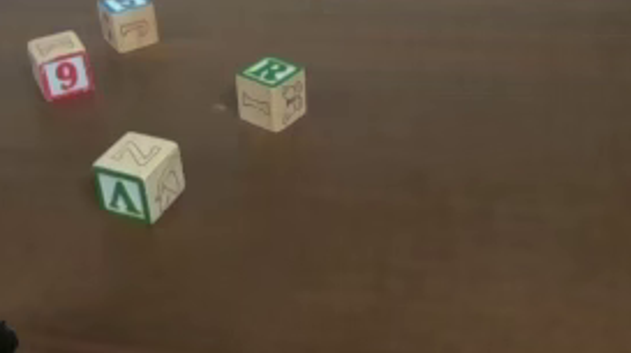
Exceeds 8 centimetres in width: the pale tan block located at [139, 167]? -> no
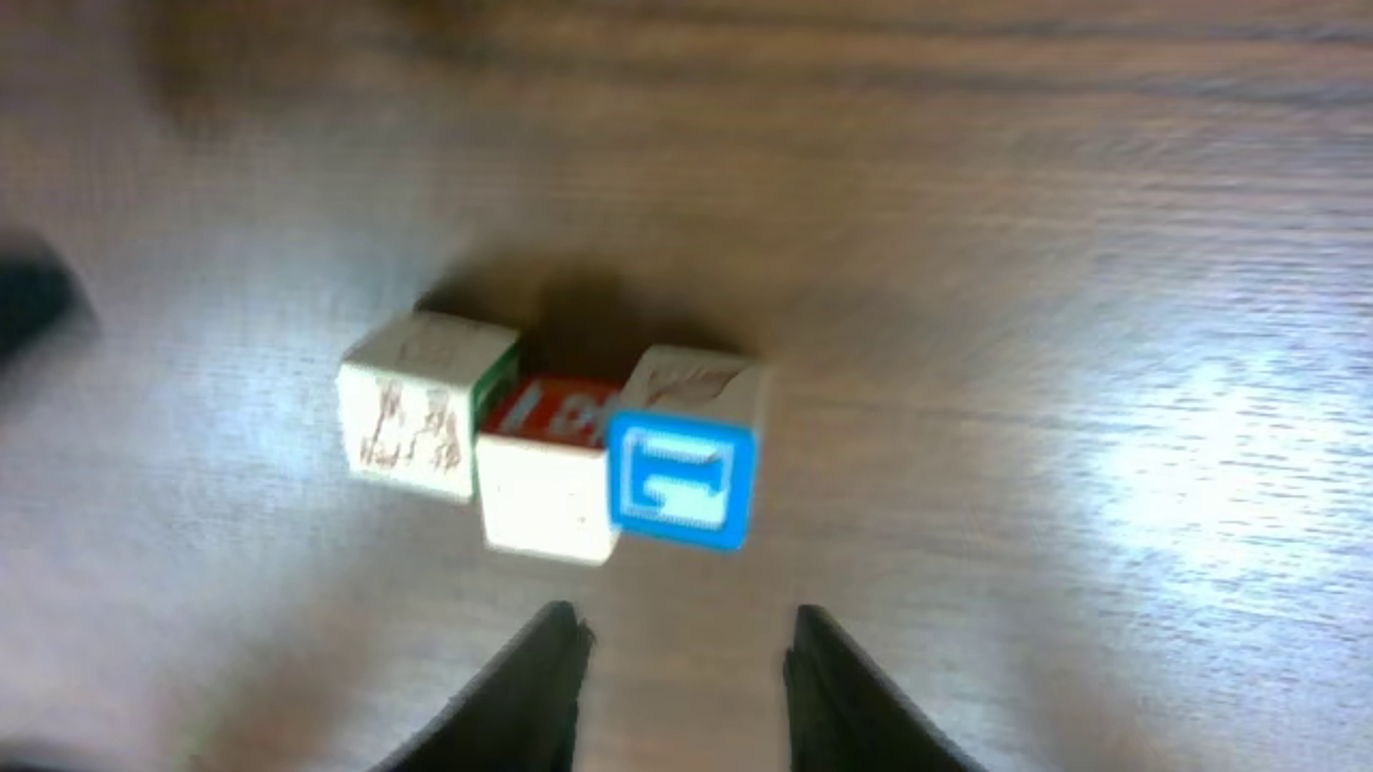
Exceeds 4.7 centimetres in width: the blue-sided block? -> no
